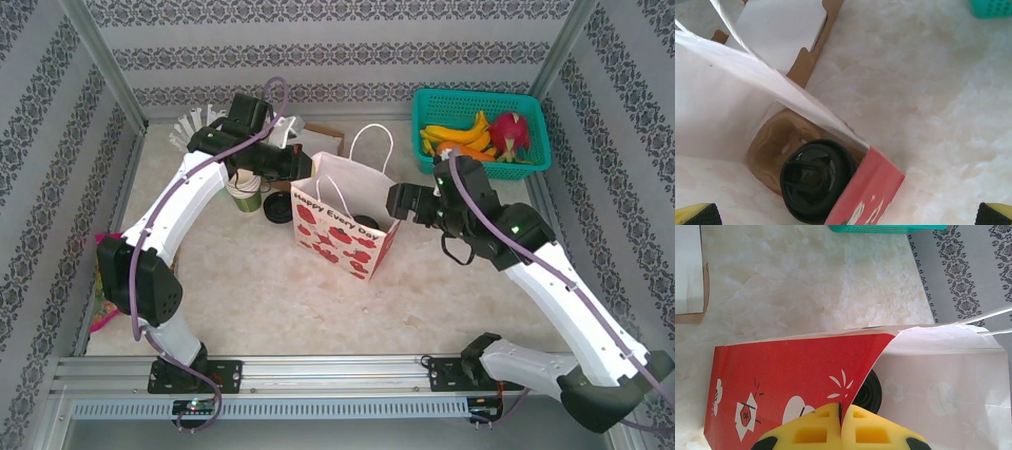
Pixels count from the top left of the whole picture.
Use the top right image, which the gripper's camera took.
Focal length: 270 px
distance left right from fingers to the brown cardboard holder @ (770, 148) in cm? Estimate: 11 centimeters to the left.
